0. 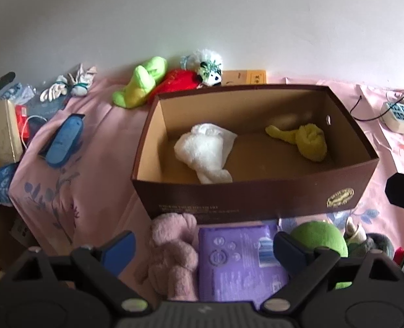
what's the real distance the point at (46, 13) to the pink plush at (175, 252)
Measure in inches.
34.3 in
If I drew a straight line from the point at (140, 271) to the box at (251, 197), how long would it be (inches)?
6.6 in
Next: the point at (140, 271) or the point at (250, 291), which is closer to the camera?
the point at (250, 291)
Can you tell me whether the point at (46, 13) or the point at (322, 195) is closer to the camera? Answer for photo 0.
the point at (322, 195)
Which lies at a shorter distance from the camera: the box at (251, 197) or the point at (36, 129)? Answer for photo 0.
the box at (251, 197)
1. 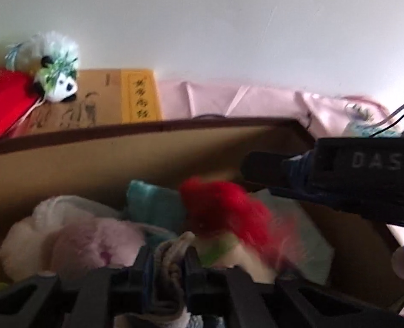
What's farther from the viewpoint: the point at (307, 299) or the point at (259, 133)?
the point at (259, 133)
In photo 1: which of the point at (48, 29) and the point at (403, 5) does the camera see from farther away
the point at (403, 5)
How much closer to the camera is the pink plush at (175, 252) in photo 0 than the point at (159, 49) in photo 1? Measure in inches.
9.2 in
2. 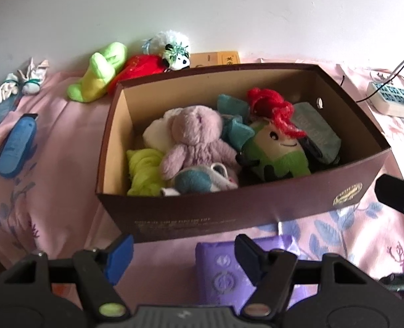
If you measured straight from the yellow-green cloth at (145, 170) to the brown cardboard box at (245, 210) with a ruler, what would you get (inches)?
5.1 in
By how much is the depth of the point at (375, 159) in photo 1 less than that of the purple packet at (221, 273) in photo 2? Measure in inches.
3.9 in
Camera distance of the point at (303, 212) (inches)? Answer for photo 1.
11.2 in
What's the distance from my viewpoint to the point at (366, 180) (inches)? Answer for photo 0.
10.9 in
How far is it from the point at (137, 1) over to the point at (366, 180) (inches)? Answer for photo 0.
27.3 in
